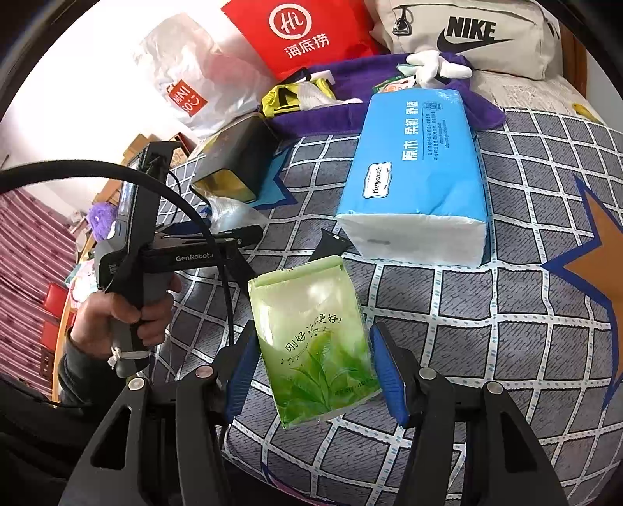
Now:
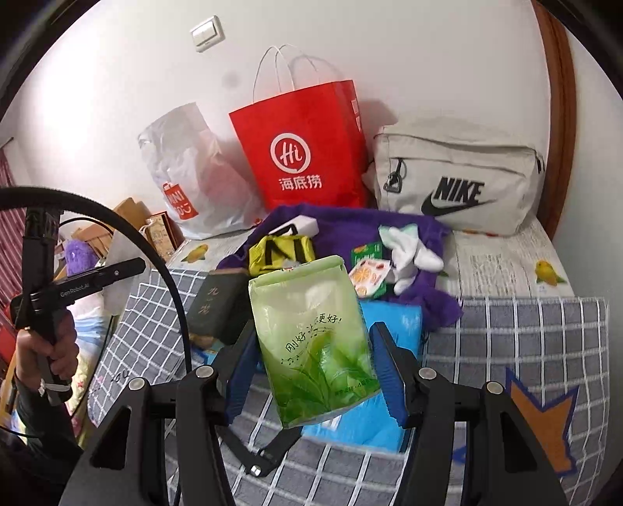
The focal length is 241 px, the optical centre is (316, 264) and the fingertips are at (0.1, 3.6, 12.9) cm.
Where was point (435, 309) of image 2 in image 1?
[476, 111]
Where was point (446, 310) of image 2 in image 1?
[488, 114]
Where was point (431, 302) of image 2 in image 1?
[470, 102]
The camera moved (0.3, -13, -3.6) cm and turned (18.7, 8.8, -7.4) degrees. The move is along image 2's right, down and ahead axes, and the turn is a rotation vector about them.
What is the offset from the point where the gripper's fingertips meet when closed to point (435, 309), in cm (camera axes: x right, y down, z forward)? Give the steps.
Match in image 1: (476, 111)
Lens distortion: too large to triangulate
Depth ≈ 26.9 cm
Right of the camera ≈ 14.7 cm
Down from the camera ≈ 5.5 cm
From the fingertips = (right, down, depth) − fingertips = (14.7, 5.5, 26.9) − (0.1, 3.6, 12.9) = (14.6, 1.9, 14.0) cm
Is that point where the fingertips would close? no
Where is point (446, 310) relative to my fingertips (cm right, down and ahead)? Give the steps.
Match in image 1: (488, 114)
Lens distortion: too large to triangulate
Depth ≈ 26.8 cm
Right of the camera ≈ 16.4 cm
Down from the camera ≈ 5.7 cm
From the fingertips = (right, down, depth) − fingertips = (16.4, 5.7, 26.8) − (0.1, 3.6, 12.9) = (16.3, 2.1, 13.9) cm
Is that point where the fingertips would close? no
